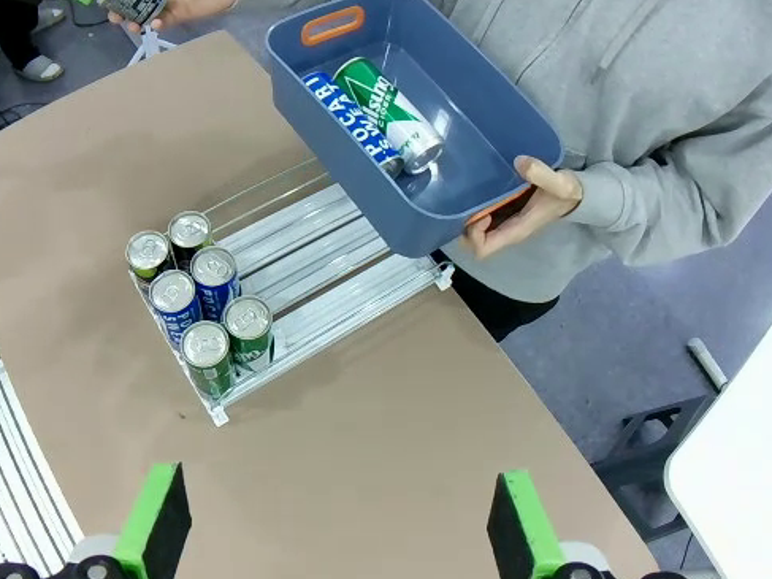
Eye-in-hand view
Prompt: If fog creeps into the image from the top edge, which of the blue-and-white can near 213,267 or the green can near 206,354 is swallowed first?
Response: The blue-and-white can.

Prompt: If the camera pans right, does the green can near 206,354 leave the frame earlier or later than whatever is at the centre right now?
Response: Earlier.

Prompt: Sorting the green can near 206,354 and the blue-and-white can near 213,267 by pixel row counted from the top, smallest first, which ends up first in the list: the green can near 206,354 or the blue-and-white can near 213,267?
Response: The blue-and-white can.

